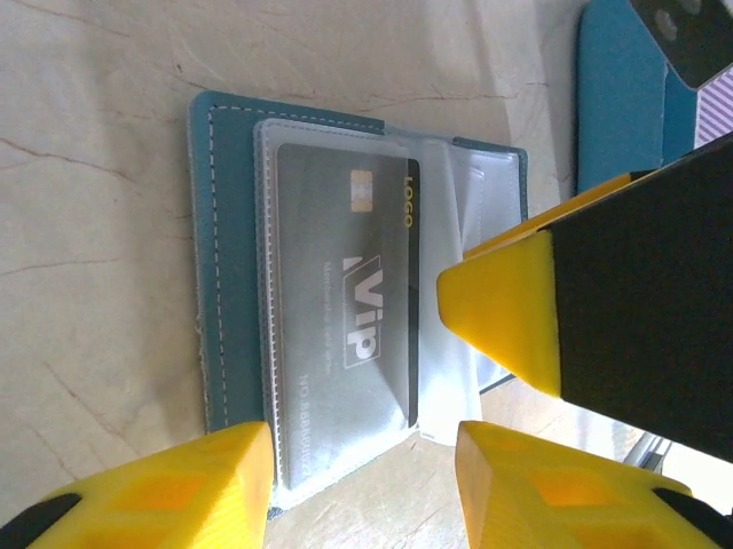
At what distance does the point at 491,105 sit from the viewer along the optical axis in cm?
18.8

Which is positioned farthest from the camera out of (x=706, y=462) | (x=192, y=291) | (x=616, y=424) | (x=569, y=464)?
(x=706, y=462)

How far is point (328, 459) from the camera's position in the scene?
119 mm

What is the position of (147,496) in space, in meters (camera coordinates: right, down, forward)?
(-0.032, 0.033, 0.067)

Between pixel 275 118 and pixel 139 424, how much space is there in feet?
0.236

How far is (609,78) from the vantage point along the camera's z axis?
0.767 feet

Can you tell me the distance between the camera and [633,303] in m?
0.083

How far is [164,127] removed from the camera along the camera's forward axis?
0.092 metres

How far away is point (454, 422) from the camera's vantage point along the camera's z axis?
14.6 cm

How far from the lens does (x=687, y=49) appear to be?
125mm

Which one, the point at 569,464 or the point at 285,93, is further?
the point at 285,93

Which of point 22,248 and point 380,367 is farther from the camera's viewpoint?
point 380,367

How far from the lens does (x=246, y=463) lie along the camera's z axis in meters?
0.074

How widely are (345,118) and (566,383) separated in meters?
0.083

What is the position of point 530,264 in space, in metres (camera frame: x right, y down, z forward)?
(0.034, -0.002, 0.090)

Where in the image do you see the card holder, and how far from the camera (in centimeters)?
(223, 229), 9.6 centimeters

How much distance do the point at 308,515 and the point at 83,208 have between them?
0.101 metres

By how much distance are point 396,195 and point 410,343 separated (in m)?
0.046
